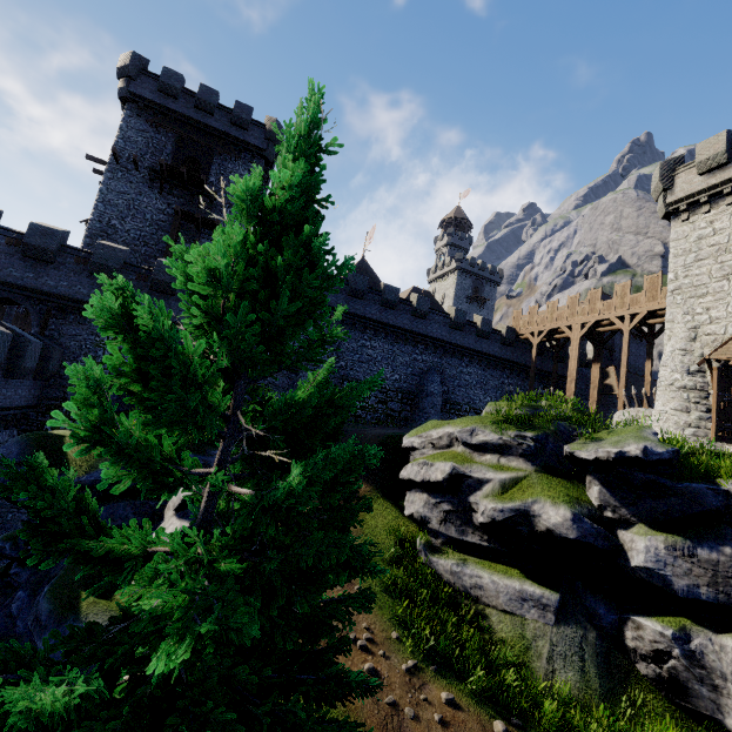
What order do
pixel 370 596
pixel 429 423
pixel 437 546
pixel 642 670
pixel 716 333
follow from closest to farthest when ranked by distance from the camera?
pixel 370 596
pixel 642 670
pixel 437 546
pixel 429 423
pixel 716 333

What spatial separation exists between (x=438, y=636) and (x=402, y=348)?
2324 centimetres

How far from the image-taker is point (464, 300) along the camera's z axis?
235 ft

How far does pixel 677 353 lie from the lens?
20.0 metres

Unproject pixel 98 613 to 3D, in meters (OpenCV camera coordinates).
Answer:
(-6.67, 6.17, 9.45)

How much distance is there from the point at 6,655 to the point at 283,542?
8.27 feet

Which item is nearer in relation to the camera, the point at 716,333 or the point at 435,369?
the point at 716,333

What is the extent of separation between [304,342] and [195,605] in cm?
260

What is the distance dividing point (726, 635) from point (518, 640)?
5081mm

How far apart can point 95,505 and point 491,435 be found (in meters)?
12.2

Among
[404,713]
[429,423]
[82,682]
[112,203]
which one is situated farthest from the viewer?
[112,203]

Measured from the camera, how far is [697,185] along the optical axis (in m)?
20.8

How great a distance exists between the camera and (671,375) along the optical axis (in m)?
19.9

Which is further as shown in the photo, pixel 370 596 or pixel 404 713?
pixel 404 713

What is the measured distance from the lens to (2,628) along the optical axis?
1097cm

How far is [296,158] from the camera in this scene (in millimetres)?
4959

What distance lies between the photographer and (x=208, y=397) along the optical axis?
4403 millimetres

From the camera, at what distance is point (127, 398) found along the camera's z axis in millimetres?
3957

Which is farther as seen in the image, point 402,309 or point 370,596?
point 402,309

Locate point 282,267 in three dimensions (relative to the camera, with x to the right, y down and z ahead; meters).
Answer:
(-0.89, -1.05, 4.00)

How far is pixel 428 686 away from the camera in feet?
30.8

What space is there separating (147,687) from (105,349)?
74.5ft

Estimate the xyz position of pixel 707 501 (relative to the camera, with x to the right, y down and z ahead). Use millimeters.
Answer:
(9822, 3878, 10779)
